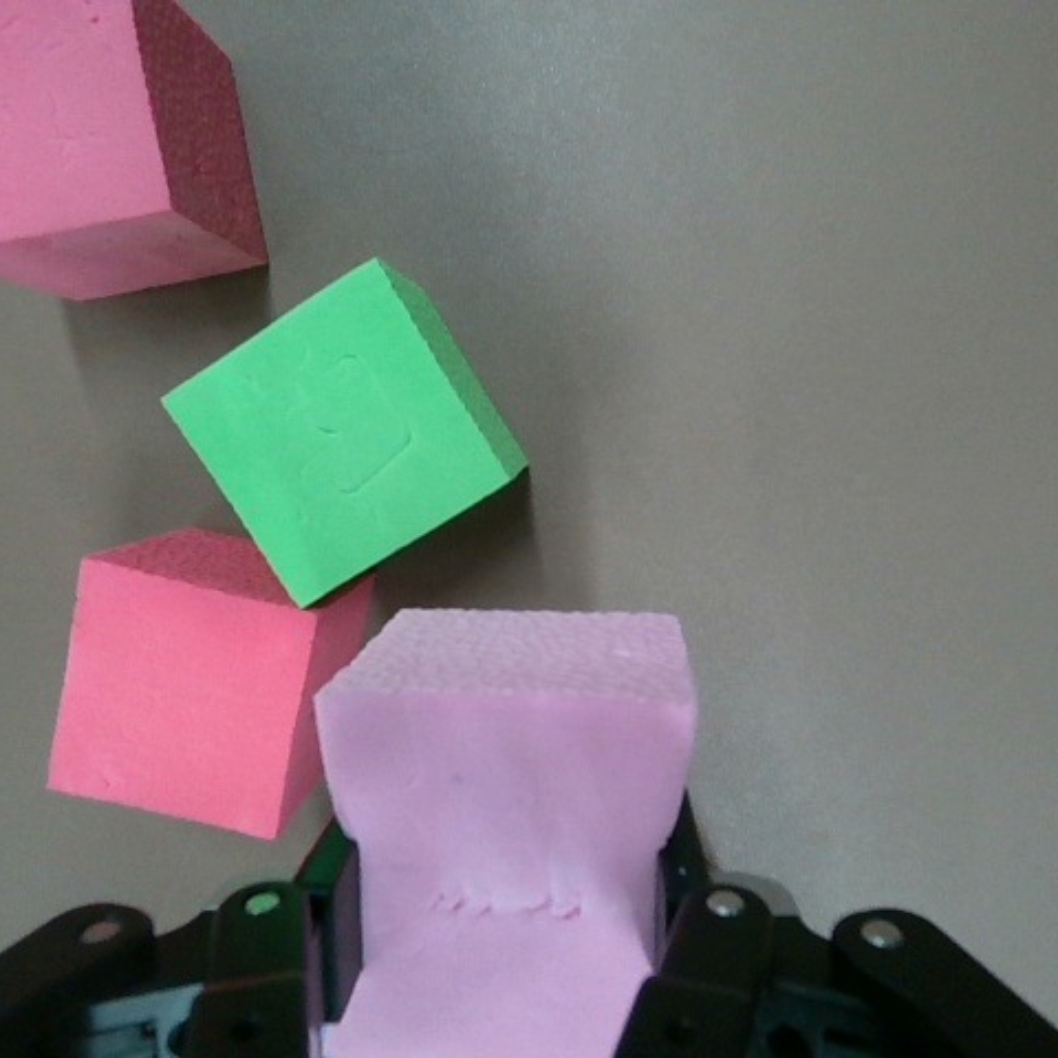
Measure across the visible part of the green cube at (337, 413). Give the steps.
Real size ≈ 5.9 cm
Endpoints: (276, 322), (419, 536)
Size in pixels = √((419 - 276)² + (536 - 322)²) = 257 px
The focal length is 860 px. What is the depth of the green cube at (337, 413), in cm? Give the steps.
Depth = focal length · real size / size in pixels = 860 · 5.9 / 257 = 19.7 cm
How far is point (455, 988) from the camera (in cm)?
13.6
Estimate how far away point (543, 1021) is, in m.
0.136
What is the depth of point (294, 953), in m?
0.102
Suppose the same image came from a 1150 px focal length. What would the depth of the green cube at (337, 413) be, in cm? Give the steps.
Depth = focal length · real size / size in pixels = 1150 · 5.9 / 257 = 26.4 cm
